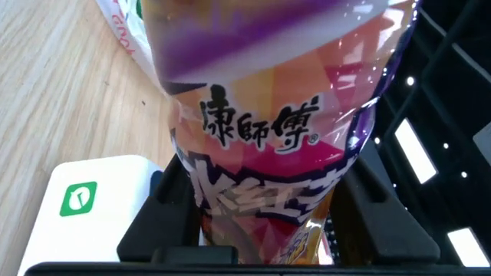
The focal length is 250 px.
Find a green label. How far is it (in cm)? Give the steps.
Pixel: (77, 203)
Edges: (63, 201), (94, 196)
Size in pixels = √((94 − 63)² + (201 − 196)²) = 31 px
Actual size ≈ 1.5 cm
Depth = focal length × actual size ÷ size in pixels = 250 × 1.5 ÷ 31 = 12.1 cm
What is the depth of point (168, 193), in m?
0.09
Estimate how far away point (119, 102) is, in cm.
24.4
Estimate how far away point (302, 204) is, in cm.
7.6
